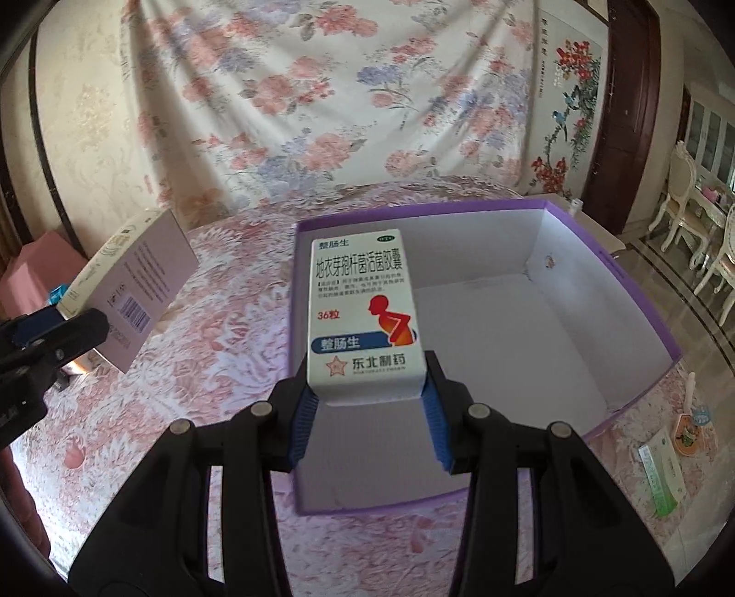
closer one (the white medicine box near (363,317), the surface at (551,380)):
the white medicine box near (363,317)
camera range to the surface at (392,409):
23.4 centimetres
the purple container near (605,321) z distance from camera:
24.6 centimetres
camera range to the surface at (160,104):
44.3 centimetres
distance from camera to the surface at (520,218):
29.3 centimetres
